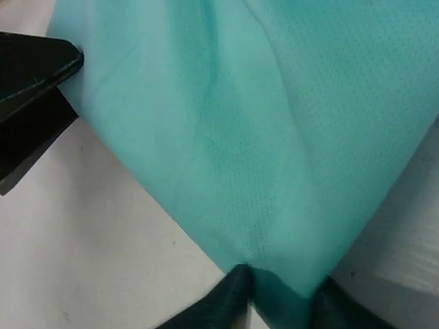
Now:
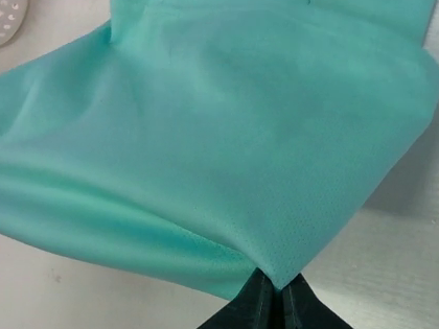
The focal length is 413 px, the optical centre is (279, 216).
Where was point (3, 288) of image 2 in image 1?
[31, 300]
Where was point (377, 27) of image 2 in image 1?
out of view
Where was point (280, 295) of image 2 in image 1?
on the gripper
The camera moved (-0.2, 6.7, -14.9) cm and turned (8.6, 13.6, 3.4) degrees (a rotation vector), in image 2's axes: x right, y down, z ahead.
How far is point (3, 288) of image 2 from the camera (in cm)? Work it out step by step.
Match in image 1: (31, 300)
Lens distortion: small
With the camera's turn undone = (31, 300) rotated by (-8.6, -13.6, -3.4) degrees = (-138, 415)
Parallax in x = -138 - 3 = -141 px
Pixels from centre = -138 - 279 = -417 px
Depth = (focal length * move right - pixels from centre * move ahead) / parallax = (413 * (-0.2) - (-417) * (-14.9)) / (-141) = (-82.6 - 6213.3) / (-141) = -6295.9 / (-141) = 44.7 cm
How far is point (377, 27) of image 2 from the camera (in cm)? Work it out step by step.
Match in image 1: out of view, so can't triangulate
Estimated depth: about 24.0 cm
